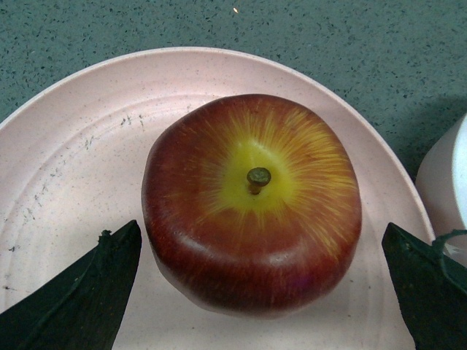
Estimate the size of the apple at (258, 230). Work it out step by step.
Actual size ≈ 7.0 cm
Edge pixels: (219, 98), (284, 314)
Apparent size = √((284 - 219)² + (314 - 98)²) = 226 px
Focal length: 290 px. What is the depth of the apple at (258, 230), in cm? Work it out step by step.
Depth = focal length × actual size / apparent size = 290 × 7.0 / 226 = 9.0 cm
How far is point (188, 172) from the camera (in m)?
0.086
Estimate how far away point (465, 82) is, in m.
0.187
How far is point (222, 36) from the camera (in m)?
0.189
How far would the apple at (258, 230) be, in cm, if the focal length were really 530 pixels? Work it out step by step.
Depth = focal length × actual size / apparent size = 530 × 7.0 / 226 = 16.4 cm
